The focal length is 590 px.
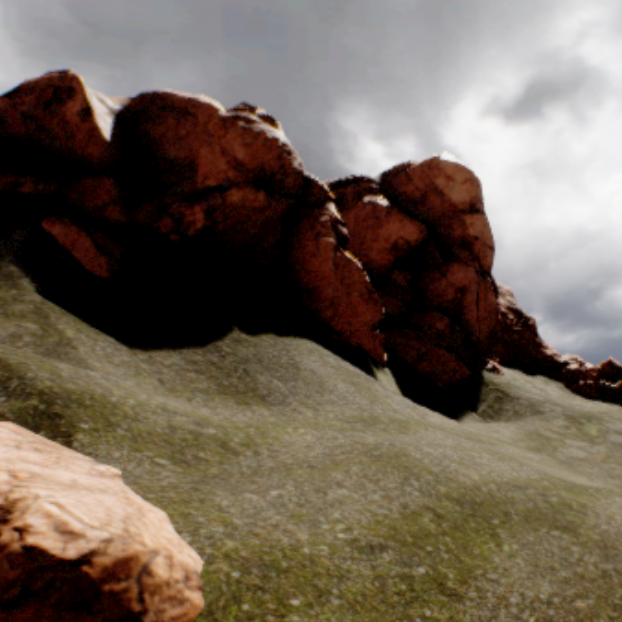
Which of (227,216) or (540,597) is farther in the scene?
(227,216)

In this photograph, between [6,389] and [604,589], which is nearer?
[604,589]

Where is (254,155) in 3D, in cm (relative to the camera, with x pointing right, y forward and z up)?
(-107, 1402, 329)

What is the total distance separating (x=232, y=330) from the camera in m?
11.3

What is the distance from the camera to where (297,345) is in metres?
12.0

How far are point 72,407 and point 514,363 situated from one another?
19873 millimetres

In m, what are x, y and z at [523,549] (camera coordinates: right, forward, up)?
(2.26, 5.72, -2.54)

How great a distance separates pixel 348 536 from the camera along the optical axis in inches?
208

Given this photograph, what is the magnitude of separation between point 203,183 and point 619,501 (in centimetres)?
1022

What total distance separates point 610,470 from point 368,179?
50.0 feet

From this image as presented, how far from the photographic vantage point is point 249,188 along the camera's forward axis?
13.6m

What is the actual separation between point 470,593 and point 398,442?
3246 millimetres

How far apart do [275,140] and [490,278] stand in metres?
12.7

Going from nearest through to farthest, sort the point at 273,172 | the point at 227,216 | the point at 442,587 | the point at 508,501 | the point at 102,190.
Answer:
the point at 442,587, the point at 508,501, the point at 102,190, the point at 227,216, the point at 273,172

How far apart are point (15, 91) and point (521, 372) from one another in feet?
57.8

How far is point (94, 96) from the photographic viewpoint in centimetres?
1426

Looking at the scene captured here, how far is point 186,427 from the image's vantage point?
23.6 ft

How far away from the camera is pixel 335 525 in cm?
546

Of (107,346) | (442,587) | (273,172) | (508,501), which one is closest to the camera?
(442,587)

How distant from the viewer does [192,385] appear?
366 inches

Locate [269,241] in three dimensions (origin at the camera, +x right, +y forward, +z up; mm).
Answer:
(-818, 14255, 1484)

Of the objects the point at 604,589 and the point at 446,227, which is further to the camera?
the point at 446,227

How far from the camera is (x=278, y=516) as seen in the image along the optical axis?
5439 millimetres
